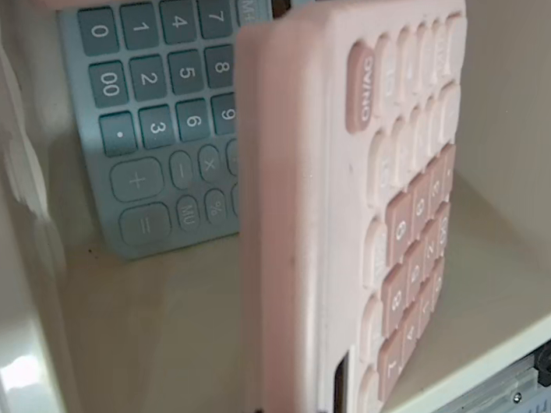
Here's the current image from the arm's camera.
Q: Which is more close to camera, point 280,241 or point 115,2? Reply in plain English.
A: That's point 280,241.
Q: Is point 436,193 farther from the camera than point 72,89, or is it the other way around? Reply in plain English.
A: Point 72,89 is farther.
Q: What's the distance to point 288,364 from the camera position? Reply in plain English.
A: Roughly 8 cm.
